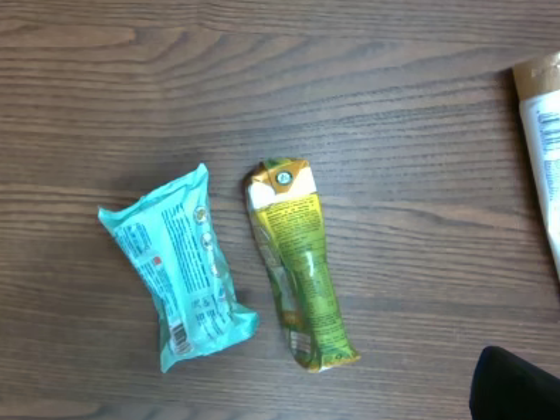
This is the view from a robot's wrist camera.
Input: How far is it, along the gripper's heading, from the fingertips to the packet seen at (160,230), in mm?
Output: 207 millimetres.
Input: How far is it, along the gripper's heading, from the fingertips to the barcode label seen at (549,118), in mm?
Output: 239 millimetres.
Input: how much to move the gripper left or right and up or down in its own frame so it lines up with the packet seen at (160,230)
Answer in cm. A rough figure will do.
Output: Left 4 centimetres, down 8 centimetres.
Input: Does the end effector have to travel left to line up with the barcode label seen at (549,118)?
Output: No.
